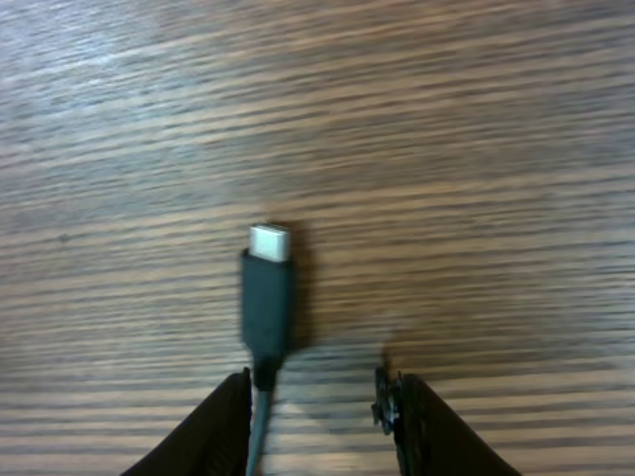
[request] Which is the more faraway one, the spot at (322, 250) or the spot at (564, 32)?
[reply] the spot at (322, 250)
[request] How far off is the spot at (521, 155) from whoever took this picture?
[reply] 3.2 inches
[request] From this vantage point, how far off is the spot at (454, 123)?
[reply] 3.2 inches
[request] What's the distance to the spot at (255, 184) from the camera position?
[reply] 3.6 inches
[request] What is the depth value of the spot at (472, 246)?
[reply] 3.5 inches
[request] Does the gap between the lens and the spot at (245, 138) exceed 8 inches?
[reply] no
